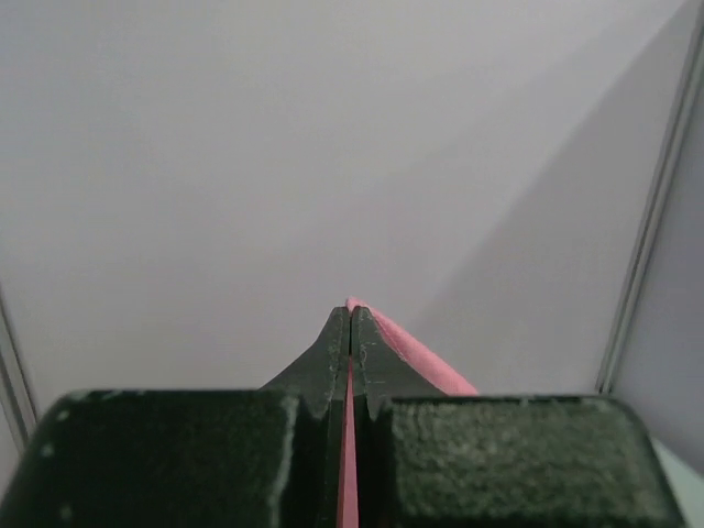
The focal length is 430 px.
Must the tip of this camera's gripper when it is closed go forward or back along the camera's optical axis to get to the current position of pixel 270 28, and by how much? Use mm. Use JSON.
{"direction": "forward", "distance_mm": 406}

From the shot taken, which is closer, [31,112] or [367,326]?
[367,326]

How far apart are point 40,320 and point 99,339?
3.28 inches

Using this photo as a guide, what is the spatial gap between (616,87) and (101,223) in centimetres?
86.3

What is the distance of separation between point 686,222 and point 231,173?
2.845ft

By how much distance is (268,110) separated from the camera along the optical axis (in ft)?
1.959

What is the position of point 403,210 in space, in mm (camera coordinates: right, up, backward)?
(79, 94, -718)

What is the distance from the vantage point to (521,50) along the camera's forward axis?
66.5 centimetres

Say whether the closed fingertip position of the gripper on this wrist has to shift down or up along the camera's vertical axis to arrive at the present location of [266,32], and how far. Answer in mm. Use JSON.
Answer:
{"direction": "up", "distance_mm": 325}

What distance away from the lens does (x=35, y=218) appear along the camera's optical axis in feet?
1.876

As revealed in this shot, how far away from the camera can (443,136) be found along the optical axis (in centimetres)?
68.7

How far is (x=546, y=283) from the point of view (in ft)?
2.869

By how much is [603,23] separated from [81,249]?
0.876 metres

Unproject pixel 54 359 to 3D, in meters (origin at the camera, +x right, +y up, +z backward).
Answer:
(-0.466, -0.143, -0.654)

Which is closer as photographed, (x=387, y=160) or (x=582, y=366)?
(x=387, y=160)

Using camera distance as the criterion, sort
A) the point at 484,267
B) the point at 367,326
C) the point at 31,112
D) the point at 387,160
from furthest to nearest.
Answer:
1. the point at 484,267
2. the point at 387,160
3. the point at 31,112
4. the point at 367,326

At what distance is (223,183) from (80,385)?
1.333ft

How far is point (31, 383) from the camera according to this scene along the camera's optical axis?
2.161 feet

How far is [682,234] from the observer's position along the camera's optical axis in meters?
0.851

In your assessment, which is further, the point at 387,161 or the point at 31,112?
the point at 387,161

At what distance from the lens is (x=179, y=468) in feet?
0.101

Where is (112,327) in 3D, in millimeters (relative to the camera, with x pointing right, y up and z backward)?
(-378, -94, -659)

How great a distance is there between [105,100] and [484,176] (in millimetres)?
579

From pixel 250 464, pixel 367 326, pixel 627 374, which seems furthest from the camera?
pixel 627 374

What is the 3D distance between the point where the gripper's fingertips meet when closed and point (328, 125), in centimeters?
53.0

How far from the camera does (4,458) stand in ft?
2.130

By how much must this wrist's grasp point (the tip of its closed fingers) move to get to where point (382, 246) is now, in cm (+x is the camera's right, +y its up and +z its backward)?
(4.7, 5.2, -58.4)
